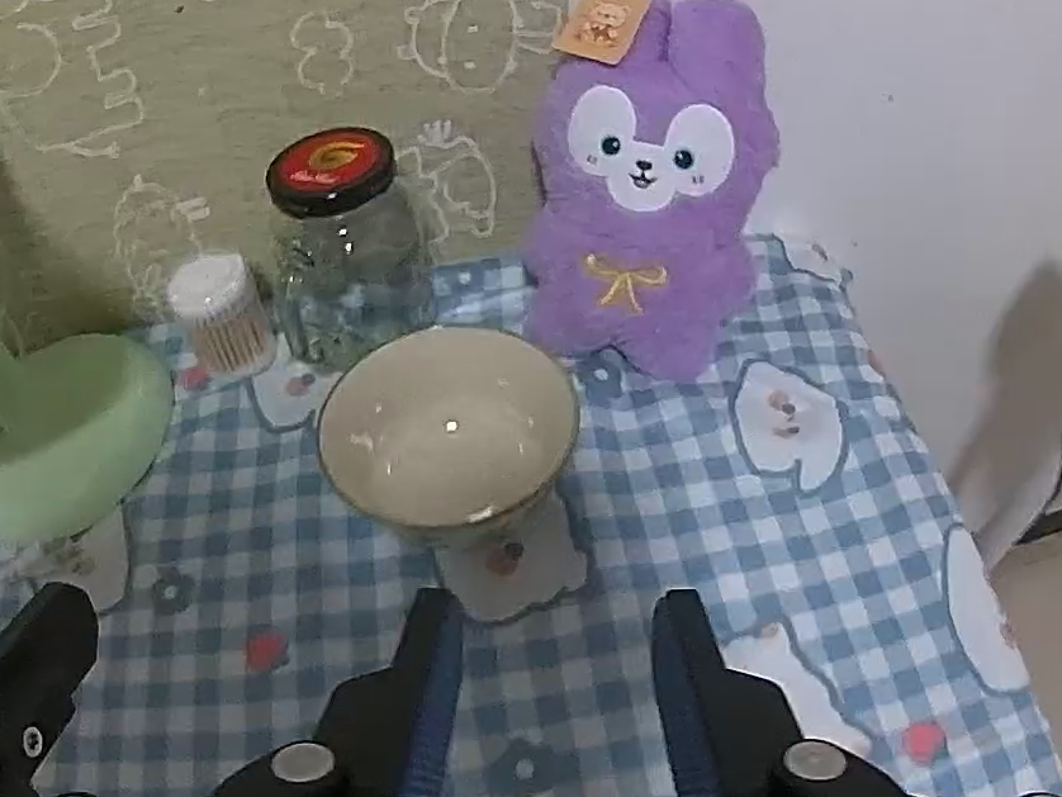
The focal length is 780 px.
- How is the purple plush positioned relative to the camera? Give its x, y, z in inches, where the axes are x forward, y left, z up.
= (15.5, -2.2, 5.7)
